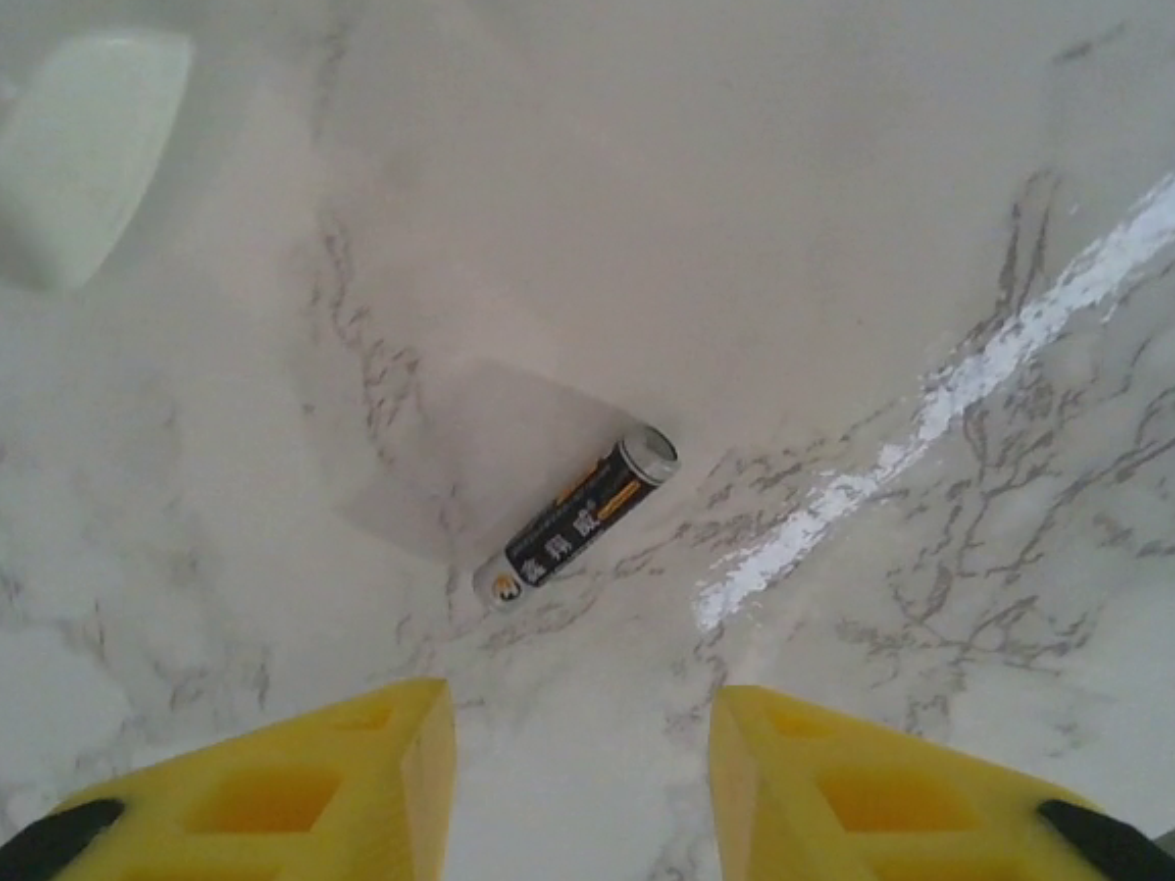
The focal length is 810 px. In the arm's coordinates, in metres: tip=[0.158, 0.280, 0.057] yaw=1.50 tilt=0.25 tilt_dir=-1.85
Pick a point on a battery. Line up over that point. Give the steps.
Battery: at (641, 459)
Going straight down, the gripper lands at: (651, 529)
Error right in the image ≈ -0.001 m
Error up in the image ≈ 0.015 m
Image right, in the arm's axes = (cos(yaw), sin(yaw)) = (cos(1.50), sin(1.50)) = (0.071, 0.997)
Image up, in the arm's axes = (-sin(yaw), cos(yaw)) = (-0.997, 0.071)
Move = error right * image right + error up * image up = -0.001 * (0.071, 0.997) + 0.015 * (-0.997, 0.071) = (-0.015, 0.000) m
Goal = tip + move = (0.158, 0.280) + (-0.015, 0.000) = (0.143, 0.280) m
Distance to move = sqrt((-0.015)^2 + 0.000^2) = 0.015 m
Lined up before moving (within 0.02 m)? 0.015 < 0.02, so yes
